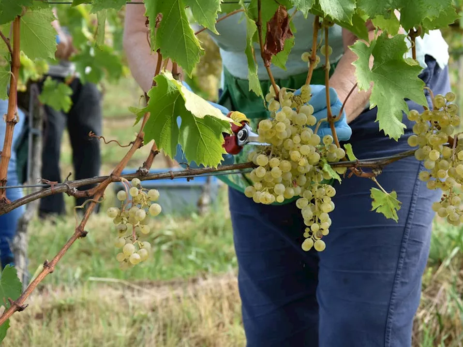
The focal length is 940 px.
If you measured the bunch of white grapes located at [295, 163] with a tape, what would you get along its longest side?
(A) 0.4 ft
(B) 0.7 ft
B
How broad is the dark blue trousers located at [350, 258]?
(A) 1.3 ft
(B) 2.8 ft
A
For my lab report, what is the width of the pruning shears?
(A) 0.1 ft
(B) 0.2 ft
B
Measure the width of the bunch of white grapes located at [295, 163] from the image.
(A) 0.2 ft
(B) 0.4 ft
B
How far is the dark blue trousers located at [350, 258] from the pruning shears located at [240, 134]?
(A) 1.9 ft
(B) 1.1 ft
B
